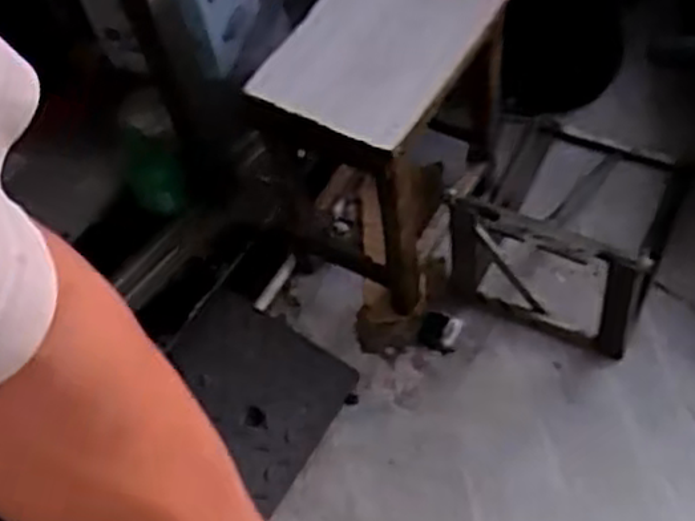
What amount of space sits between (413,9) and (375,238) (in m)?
0.44

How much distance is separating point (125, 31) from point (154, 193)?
27.1 centimetres

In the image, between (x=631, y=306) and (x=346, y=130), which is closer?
(x=346, y=130)

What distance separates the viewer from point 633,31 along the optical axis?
154.2cm

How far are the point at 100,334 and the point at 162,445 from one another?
0.06 m

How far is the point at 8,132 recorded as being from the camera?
0.31 metres

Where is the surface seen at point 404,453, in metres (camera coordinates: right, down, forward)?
(0.080, 0.272, 1.312)

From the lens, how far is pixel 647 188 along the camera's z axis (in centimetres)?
151.3

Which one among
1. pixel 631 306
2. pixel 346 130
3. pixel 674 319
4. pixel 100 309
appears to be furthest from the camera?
pixel 674 319

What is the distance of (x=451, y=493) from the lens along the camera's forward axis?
1.28 m

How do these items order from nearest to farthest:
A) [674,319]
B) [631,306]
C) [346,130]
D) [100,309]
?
[100,309], [346,130], [631,306], [674,319]

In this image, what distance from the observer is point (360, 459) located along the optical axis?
1.32 m

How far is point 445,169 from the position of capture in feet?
5.13

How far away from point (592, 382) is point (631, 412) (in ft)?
0.24

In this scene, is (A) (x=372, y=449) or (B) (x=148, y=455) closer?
(B) (x=148, y=455)

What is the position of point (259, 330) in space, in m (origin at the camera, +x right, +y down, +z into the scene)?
(-0.136, 0.108, 1.442)

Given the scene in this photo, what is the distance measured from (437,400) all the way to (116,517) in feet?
3.35

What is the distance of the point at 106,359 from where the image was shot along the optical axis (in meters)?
0.35

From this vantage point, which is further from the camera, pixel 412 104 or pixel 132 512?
pixel 412 104

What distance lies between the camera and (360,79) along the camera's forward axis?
1.17 meters

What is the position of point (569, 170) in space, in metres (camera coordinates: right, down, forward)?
(0.371, -0.150, 1.562)

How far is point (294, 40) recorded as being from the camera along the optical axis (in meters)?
1.19

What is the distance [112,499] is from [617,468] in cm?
102.6
